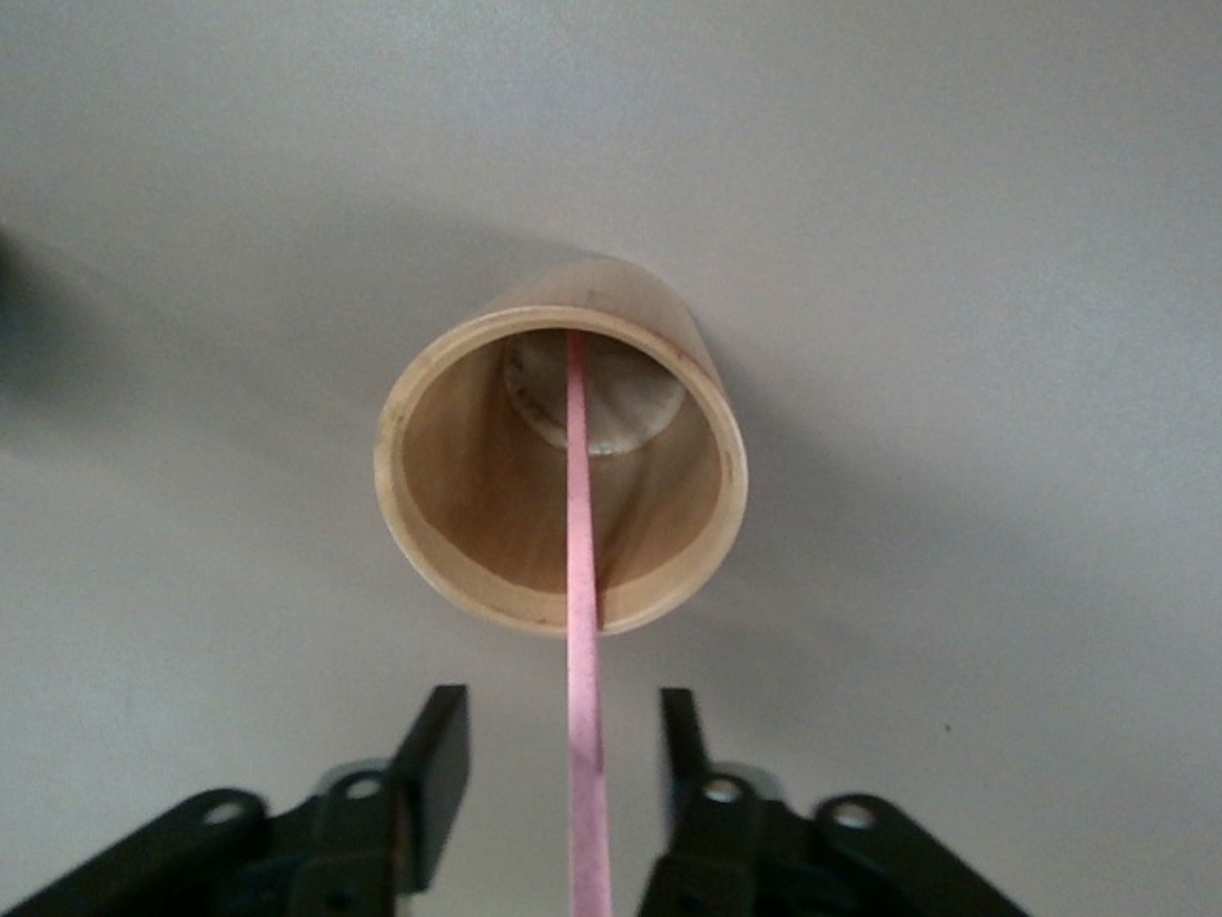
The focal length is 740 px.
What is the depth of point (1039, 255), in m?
0.267
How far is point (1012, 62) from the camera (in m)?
0.247
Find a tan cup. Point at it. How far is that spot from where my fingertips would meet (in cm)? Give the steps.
Where the fingertips would meet: pixel (567, 730), depth ≈ 16.4 cm
Tan cup: pixel (468, 457), depth ≈ 22.3 cm
Ahead = object depth - fingertip depth = 22.3 - 16.4 = 5.9 cm
Right of the fingertips ≈ -3.3 cm
Down from the fingertips ≈ -6.1 cm
Distance = sqrt(ahead^2 + right^2 + down^2) = sqrt(5.9^2 + (-3.3)^2 + (-6.1)^2) = 9.1 cm
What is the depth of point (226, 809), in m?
0.109
